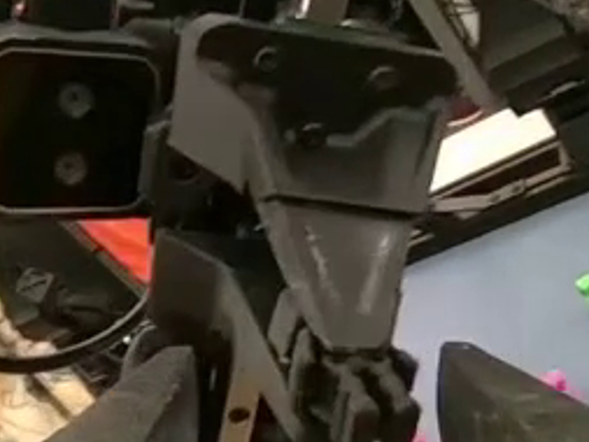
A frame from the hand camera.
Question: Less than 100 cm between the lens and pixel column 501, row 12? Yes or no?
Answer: yes

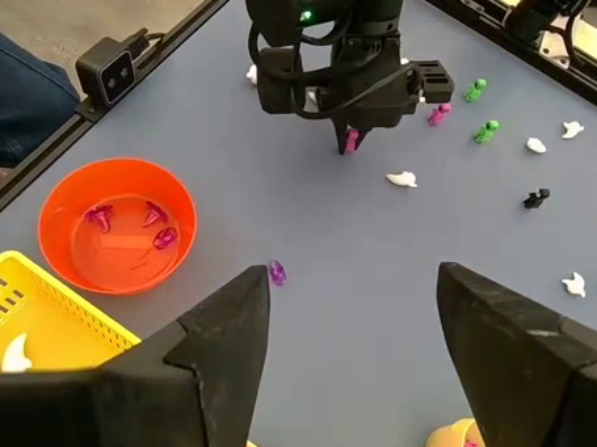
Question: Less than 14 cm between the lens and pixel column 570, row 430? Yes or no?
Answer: yes

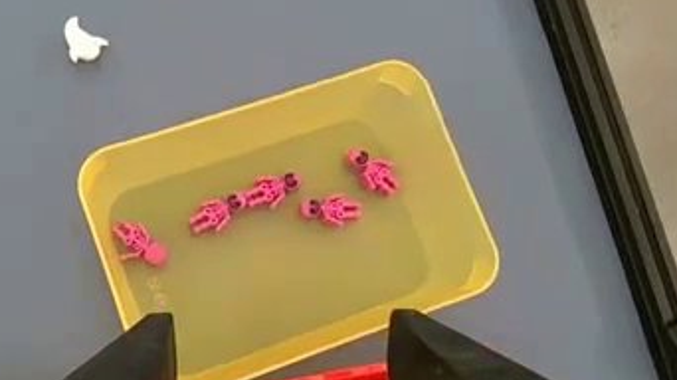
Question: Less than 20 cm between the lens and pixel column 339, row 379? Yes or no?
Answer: no

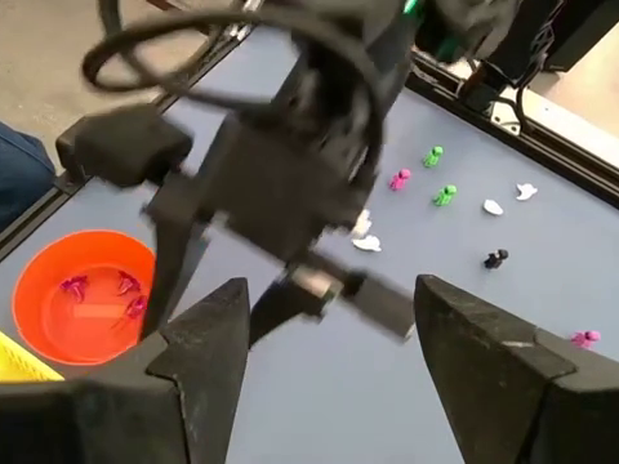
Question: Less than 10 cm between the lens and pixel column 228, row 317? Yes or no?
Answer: yes

